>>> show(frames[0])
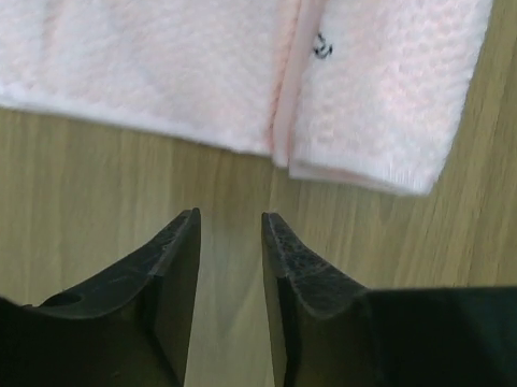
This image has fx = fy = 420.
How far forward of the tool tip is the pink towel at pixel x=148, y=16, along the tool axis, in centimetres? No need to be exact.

8

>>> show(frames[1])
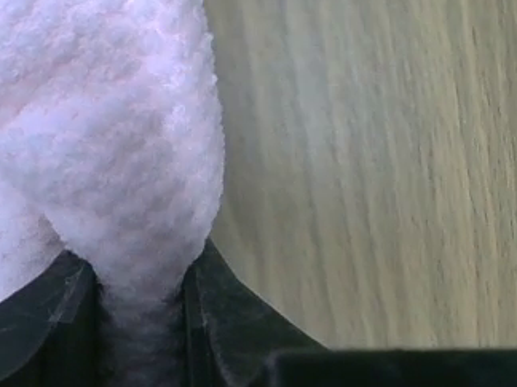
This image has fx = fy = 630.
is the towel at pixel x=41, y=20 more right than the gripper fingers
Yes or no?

no

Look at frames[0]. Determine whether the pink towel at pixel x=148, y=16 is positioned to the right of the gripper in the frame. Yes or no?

no

